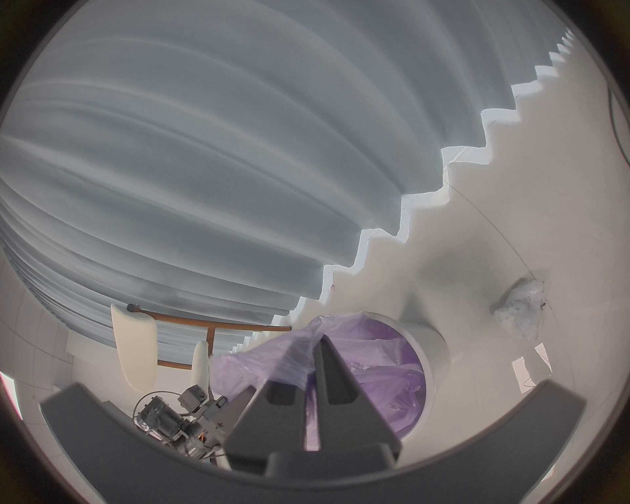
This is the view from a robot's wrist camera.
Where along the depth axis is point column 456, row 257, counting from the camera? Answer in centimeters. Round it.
Approximately 34 cm

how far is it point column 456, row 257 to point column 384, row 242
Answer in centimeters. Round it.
Approximately 23 cm

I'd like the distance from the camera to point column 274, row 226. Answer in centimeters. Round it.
Approximately 42 cm

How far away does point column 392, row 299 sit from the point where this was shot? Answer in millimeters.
Approximately 450 mm

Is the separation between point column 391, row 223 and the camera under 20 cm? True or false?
False

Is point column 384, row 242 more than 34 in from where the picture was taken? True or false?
False

